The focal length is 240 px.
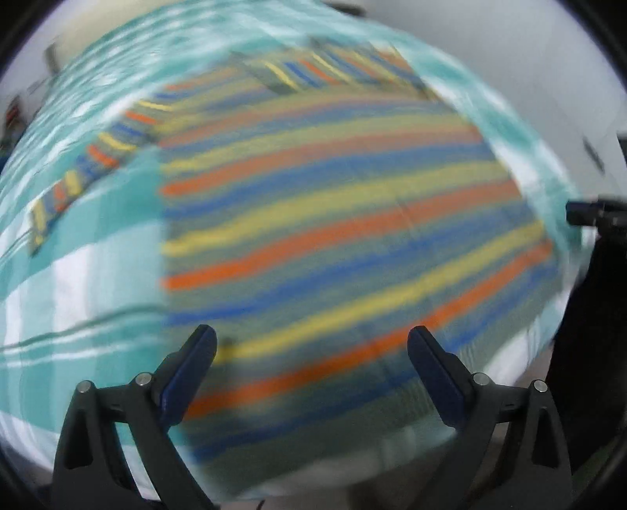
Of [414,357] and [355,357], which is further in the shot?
[355,357]

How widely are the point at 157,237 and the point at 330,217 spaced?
13.8 centimetres

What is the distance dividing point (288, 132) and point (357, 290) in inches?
6.48

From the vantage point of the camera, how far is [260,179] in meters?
0.19

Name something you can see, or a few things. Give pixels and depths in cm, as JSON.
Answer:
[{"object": "striped sweater", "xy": [333, 219], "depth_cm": 17.6}]

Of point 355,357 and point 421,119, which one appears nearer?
point 355,357

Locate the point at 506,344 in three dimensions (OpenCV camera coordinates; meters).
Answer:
(0.165, 0.071, 0.145)

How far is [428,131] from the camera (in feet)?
0.76

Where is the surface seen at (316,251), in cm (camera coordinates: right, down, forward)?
(0.4, -0.5, 16.6)

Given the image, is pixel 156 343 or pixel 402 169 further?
pixel 402 169

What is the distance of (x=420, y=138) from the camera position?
0.22 metres

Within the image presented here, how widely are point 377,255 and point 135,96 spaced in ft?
1.60

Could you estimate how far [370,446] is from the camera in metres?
0.12

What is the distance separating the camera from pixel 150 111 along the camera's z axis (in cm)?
24.6

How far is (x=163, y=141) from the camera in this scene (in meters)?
0.21

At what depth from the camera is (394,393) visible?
0.429 feet

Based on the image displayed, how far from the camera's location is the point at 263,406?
12.5 cm

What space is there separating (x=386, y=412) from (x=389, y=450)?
2.9cm
